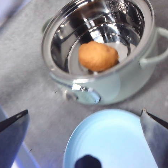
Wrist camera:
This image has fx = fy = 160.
Input: Estimate how far from the lens the wide matte light blue plate at pixel (111, 140) is. (in millimeters) A rough figure will do.
Output: 341 mm
Input: Which one is closer up, pixel (139, 49) or the oval orange-brown potato at pixel (97, 56)?
Output: pixel (139, 49)
Input: Could you check which is nearer to the camera, pixel (101, 159) or pixel (68, 68)?
Output: pixel (101, 159)
